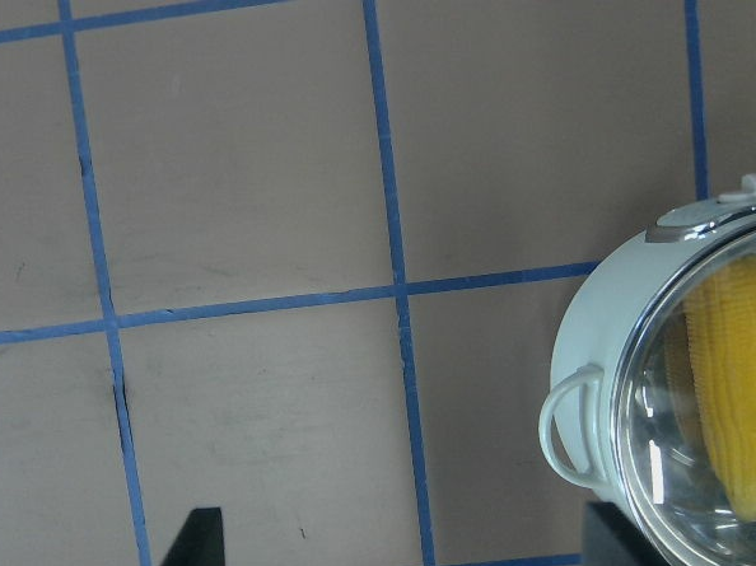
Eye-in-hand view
(1) Gripper needs to face the corn located at (721, 308). What's the shift across and up/down (millimetres)?
Solution: right 221, then up 34
(2) Please estimate how far the corn located at (721, 308) lies ahead of the gripper tips along its pointing axis. I need it in millimetres.
Solution: 215
